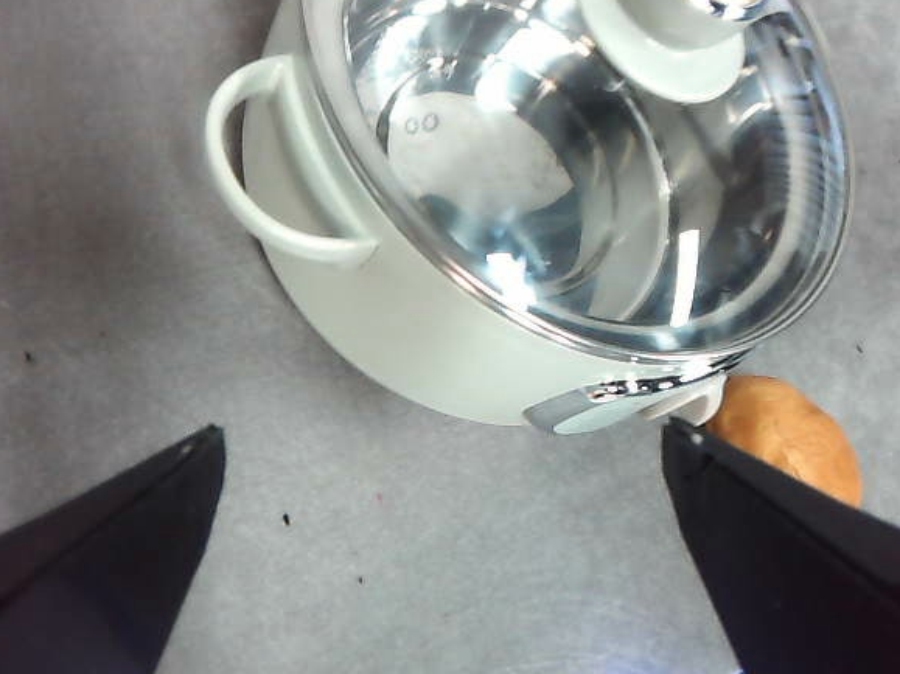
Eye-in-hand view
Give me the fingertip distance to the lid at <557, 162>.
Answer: Approx. 30.0 cm.
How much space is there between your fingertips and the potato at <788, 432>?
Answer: Approx. 28.3 cm.
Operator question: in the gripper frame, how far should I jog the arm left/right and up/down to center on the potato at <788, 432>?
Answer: 17.2 cm to the right; 11.3 cm down.
